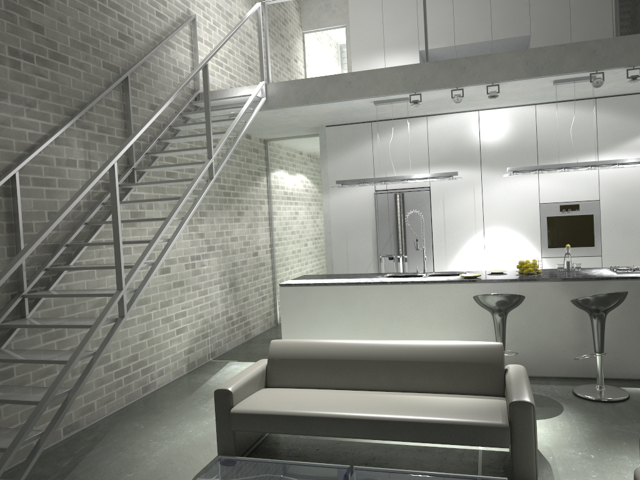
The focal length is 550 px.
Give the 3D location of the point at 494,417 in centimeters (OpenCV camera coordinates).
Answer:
(105, 107, 333)

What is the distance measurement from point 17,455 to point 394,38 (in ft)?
27.3

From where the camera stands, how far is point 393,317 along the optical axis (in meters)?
5.81

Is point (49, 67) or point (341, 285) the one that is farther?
point (341, 285)

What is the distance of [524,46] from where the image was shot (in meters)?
9.64

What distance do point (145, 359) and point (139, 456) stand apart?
5.34 feet

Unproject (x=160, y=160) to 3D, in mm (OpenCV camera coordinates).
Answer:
(-1724, -860, 5983)

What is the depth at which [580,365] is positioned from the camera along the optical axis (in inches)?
209

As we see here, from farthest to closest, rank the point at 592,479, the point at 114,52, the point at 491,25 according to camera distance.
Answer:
the point at 491,25 → the point at 114,52 → the point at 592,479

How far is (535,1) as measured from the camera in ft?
29.4

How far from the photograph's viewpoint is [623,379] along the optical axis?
5237 millimetres

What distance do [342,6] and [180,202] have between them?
297 inches

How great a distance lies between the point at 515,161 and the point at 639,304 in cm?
264

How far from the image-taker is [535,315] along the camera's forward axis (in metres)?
5.41

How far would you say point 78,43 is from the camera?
4.84m

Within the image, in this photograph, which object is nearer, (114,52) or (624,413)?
(624,413)

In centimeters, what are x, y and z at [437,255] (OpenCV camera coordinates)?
(160, 21, 752)

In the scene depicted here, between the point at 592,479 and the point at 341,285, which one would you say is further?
the point at 341,285

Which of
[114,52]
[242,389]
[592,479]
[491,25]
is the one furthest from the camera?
[491,25]

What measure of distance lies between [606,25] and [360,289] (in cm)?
627

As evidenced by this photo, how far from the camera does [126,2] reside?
5.53 m

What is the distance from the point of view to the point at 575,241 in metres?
7.01

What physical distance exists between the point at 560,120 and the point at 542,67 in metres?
1.58
